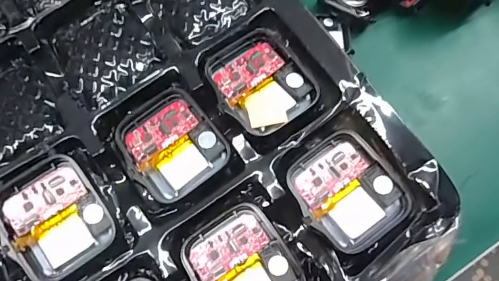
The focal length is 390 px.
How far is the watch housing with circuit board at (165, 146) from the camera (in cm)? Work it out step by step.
Endpoints: (130, 177), (207, 118)
Actual span: about 4.0 cm
Span in the image = sqrt((207 - 130)^2 + (177 - 118)^2) = 97 px
Distance = focal length * actual span / span in the image = 390 * 4.0 / 97 = 16.1 cm
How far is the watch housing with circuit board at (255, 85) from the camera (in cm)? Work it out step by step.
Endpoints: (221, 52), (280, 129)
Actual span: about 4.1 cm
Span in the image = sqrt((280 - 221)^2 + (129 - 52)^2) = 97 px
Distance = focal length * actual span / span in the image = 390 * 4.1 / 97 = 16.5 cm
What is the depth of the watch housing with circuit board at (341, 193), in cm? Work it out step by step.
Endpoints: (312, 151), (382, 237)
Actual span: about 4.4 cm
Span in the image = sqrt((382 - 312)^2 + (237 - 151)^2) = 111 px
Distance = focal length * actual span / span in the image = 390 * 4.4 / 111 = 15.5 cm
